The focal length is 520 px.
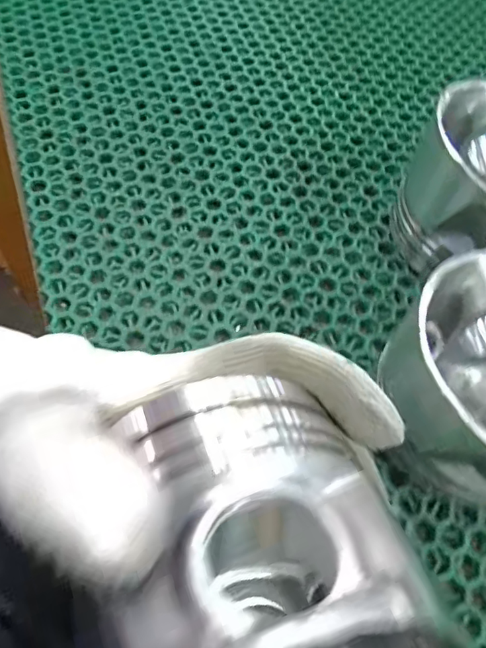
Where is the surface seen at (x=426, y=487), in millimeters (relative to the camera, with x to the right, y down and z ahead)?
(80, 70, 233)

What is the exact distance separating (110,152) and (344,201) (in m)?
0.146

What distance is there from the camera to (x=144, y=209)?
0.980 feet

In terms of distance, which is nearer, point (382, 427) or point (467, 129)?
point (382, 427)

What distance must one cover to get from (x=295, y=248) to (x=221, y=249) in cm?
4.1

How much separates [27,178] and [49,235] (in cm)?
4.5

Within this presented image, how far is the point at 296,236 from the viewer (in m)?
0.294

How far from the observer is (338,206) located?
0.305m

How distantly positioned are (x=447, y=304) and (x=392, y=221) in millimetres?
101

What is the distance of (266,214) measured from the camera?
30.0 centimetres

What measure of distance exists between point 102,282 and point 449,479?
0.188 metres

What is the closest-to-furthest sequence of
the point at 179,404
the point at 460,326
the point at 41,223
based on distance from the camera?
the point at 179,404
the point at 460,326
the point at 41,223

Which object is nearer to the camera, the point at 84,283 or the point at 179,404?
the point at 179,404

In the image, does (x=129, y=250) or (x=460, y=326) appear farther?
(x=129, y=250)

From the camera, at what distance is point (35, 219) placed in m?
0.289

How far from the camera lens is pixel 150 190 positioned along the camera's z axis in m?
0.306

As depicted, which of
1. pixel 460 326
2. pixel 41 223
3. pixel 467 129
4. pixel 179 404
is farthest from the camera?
pixel 41 223

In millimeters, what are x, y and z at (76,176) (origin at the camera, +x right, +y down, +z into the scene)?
(-99, -89, 305)

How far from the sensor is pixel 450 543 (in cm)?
22.4

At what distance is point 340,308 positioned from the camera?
10.78 inches

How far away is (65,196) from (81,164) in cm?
2.7

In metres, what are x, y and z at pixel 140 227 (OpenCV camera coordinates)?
(-0.058, -0.057, 0.293)

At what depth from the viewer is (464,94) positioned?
25.9cm
